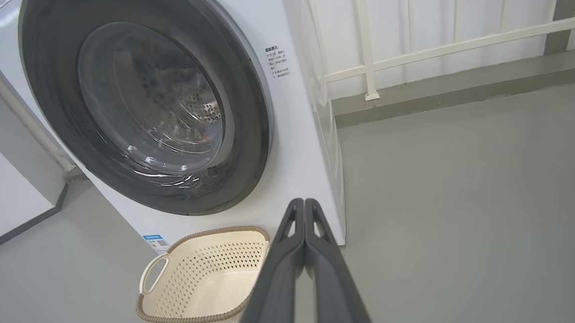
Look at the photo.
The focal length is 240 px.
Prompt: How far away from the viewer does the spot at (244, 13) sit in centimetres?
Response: That's 35.7 cm.

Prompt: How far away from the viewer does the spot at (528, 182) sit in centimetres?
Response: That's 57.4 cm.

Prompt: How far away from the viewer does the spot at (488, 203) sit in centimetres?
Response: That's 56.3 cm.

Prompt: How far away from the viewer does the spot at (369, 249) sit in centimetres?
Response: That's 56.4 cm.

